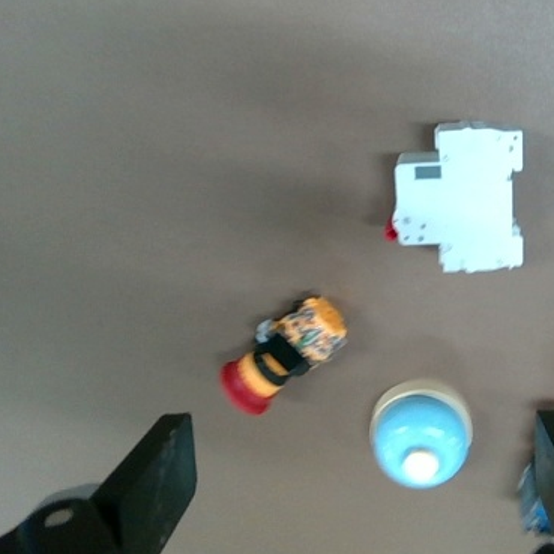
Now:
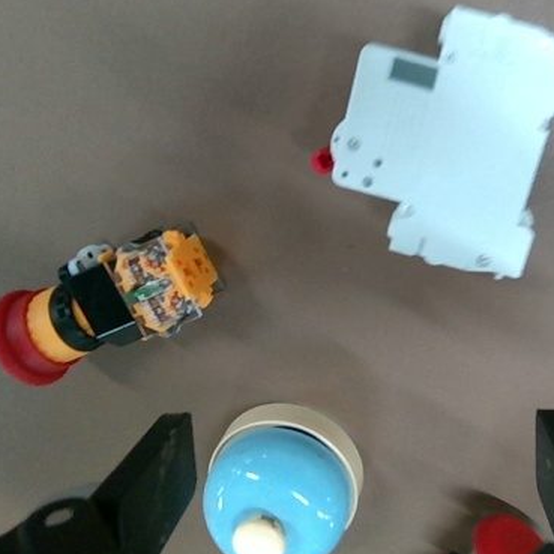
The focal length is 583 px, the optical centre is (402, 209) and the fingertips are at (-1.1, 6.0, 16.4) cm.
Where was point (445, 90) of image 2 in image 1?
[448, 176]
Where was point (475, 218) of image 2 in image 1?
[487, 240]
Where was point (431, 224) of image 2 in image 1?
[463, 250]
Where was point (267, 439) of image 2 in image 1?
[404, 405]
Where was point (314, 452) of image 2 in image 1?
[433, 404]
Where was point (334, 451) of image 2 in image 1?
[446, 400]
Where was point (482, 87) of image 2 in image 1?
[468, 168]
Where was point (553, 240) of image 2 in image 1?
[538, 233]
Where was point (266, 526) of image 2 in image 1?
[422, 454]
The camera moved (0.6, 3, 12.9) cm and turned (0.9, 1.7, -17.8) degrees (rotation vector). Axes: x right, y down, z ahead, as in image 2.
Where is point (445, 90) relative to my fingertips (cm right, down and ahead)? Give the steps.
In image 1: (448, 176)
Lens distortion: small
With the camera's turn undone = (448, 176) rotated by (-0.9, -1.7, 17.8) degrees = (437, 198)
Disparity in y = 198 - 90 = 108 px
Pixels from centre = 198 - 209 = -11 px
Depth = (focal length * move down - pixels from centre * move ahead) / disparity = (583 * 3 - (-11) * 12.9) / 108 = (1749 - (-141.9)) / 108 = 1890.9 / 108 = 17.5 cm
Right of the camera = (x - centre x) * depth / focal length = (445 - 402) * 17.5 / 583 = 1.3 cm
Down from the camera = (y - centre y) * depth / focal length = (90 - 209) * 17.5 / 583 = -3.6 cm
From the fingertips = (right, down, depth) - fingertips = (1.3, -3.6, 17.5) - (-1.1, 6.0, 16.4) = (2.4, -9.6, 1.1) cm
Would the fingertips close on that exact spot? no
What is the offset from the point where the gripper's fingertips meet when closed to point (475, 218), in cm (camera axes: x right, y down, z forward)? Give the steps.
In image 1: (487, 240)
Lens distortion: small
With the camera's turn undone = (487, 240) rotated by (-0.9, -1.7, 17.8) degrees = (455, 271)
Disparity in y = 271 - 218 = 53 px
Pixels from centre = 271 - 209 = 62 px
Depth = (focal length * move down - pixels from centre * move ahead) / disparity = (583 * 3 - 62 * 12.9) / 53 = (1749 - 799.8) / 53 = 949.2 / 53 = 17.9 cm
Right of the camera = (x - centre x) * depth / focal length = (475 - 402) * 17.9 / 583 = 2.2 cm
Down from the camera = (y - centre y) * depth / focal length = (218 - 209) * 17.9 / 583 = 0.3 cm
From the fingertips = (right, down, depth) - fingertips = (2.2, 0.3, 17.9) - (-1.1, 6.0, 16.4) = (3.3, -5.7, 1.5) cm
Would the fingertips close on that exact spot? no
